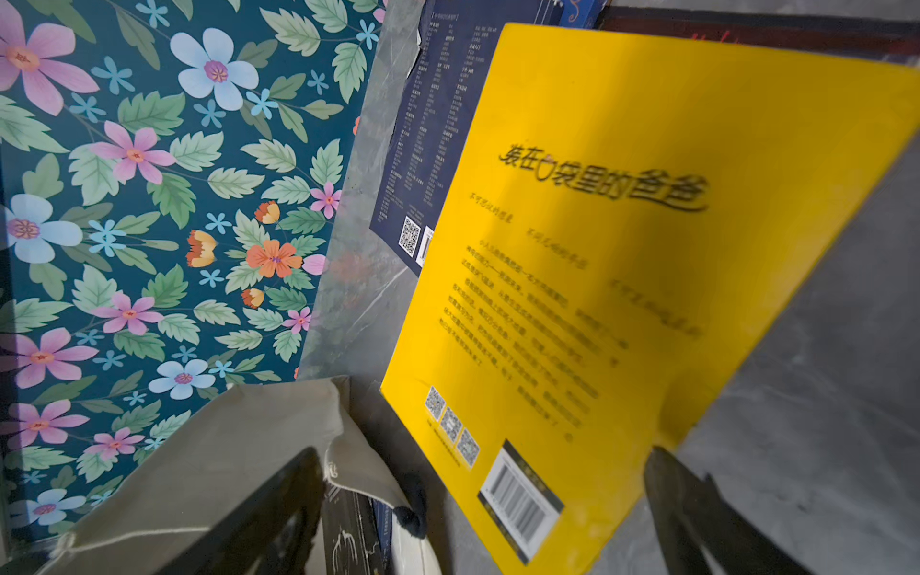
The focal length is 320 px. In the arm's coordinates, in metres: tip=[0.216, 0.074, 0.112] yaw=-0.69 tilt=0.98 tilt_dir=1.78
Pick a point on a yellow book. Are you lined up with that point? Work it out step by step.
Yellow book: at (666, 172)
Where the gripper would land if lowered straight down: (564, 429)
Offset right in the image ~ 0.037 m
Offset up in the image ~ 0.085 m
Image right, in the arm's axes = (cos(yaw), sin(yaw)) = (cos(-0.69), sin(-0.69)) = (0.771, -0.637)
Image up, in the arm's axes = (-sin(yaw), cos(yaw)) = (0.637, 0.771)
Move = offset right * image right + offset up * image up = 0.037 * (0.771, -0.637) + 0.085 * (0.637, 0.771) = (0.083, 0.042) m
Target = tip + move = (0.216, 0.074) + (0.083, 0.042) = (0.299, 0.116) m
Distance to move = sqrt(0.083**2 + 0.042**2) = 0.093 m
Lined up (within 0.02 m)? 0.093 >= 0.02, so no
